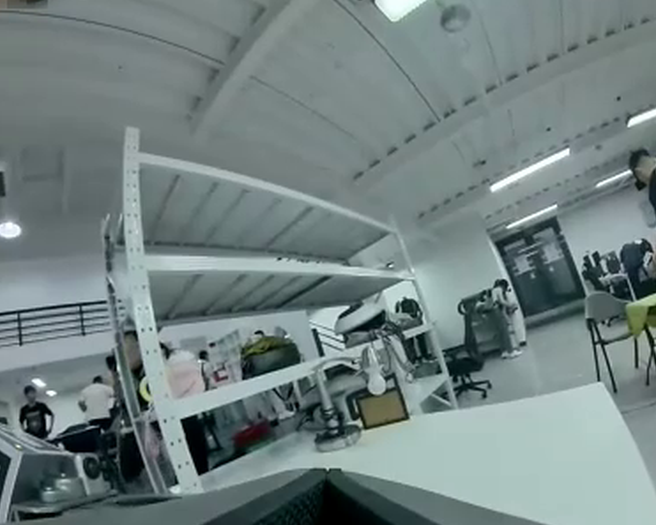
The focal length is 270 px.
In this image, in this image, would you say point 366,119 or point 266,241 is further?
point 366,119

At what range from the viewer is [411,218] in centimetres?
479.3

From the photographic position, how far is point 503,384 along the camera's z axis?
2605 millimetres

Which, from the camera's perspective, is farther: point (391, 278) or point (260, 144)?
point (260, 144)

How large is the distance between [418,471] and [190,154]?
2588 mm

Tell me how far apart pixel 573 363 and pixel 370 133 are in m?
3.365

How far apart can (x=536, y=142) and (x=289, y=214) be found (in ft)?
12.811

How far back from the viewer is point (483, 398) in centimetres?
240.0

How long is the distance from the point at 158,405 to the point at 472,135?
376.4cm

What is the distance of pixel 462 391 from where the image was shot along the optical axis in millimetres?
2712

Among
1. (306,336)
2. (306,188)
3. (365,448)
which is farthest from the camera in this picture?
(306,336)

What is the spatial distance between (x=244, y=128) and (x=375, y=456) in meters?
2.399

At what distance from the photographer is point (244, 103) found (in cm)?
193.2

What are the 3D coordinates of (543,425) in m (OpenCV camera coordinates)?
(0.434, 0.293, 0.372)

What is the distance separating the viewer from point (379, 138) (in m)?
2.751

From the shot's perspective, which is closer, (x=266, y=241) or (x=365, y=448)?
(x=365, y=448)

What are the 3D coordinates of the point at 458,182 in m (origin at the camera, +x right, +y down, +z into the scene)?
(1.998, -1.303, 3.998)

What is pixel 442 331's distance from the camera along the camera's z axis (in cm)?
487.8

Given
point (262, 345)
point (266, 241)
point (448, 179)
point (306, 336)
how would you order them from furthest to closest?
point (306, 336) → point (448, 179) → point (266, 241) → point (262, 345)

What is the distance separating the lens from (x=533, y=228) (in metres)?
4.489

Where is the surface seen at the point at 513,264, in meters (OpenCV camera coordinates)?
(3.581, -0.124, 4.646)

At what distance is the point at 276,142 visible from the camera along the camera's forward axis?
2407 millimetres

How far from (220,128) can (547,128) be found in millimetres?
3882
